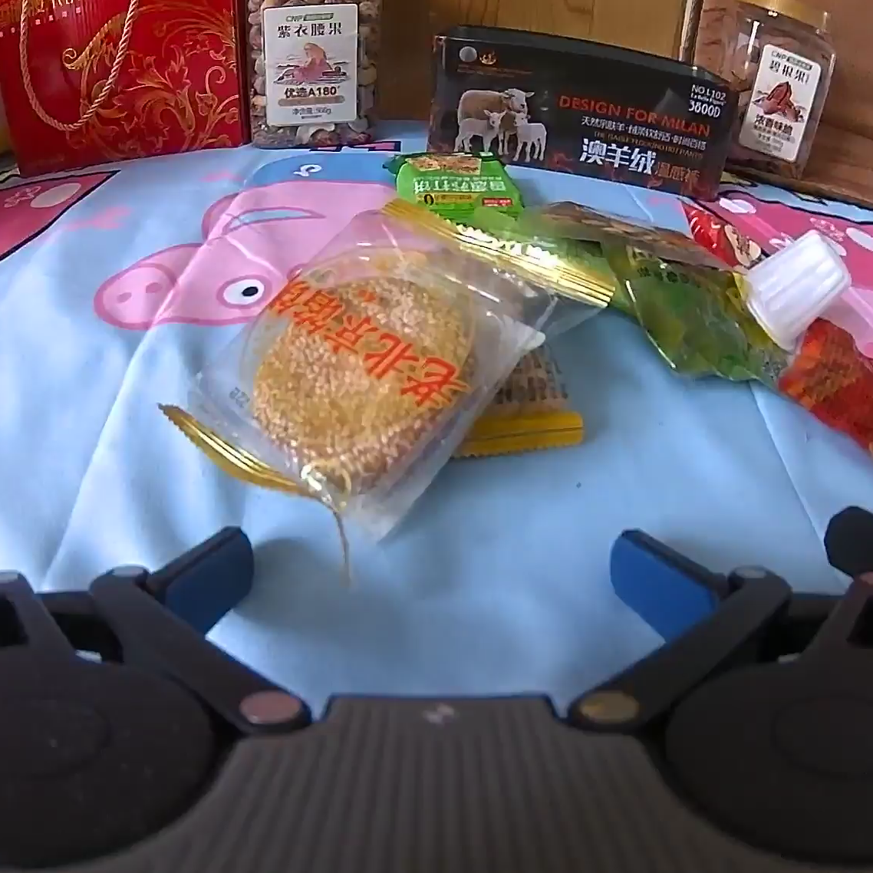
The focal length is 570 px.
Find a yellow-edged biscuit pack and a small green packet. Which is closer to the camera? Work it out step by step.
Yellow-edged biscuit pack: pixel (525, 413), depth: about 18.4 cm
Small green packet: pixel (460, 183), depth: about 28.9 cm
Comparison: 18.4 < 28.9
Closer to the camera: yellow-edged biscuit pack
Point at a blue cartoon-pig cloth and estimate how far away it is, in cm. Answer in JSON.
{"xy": [42, 375], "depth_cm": 20.2}
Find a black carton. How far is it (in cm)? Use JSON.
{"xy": [579, 107], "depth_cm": 31.7}
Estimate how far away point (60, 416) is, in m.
0.189
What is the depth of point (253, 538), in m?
0.163
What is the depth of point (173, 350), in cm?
21.5
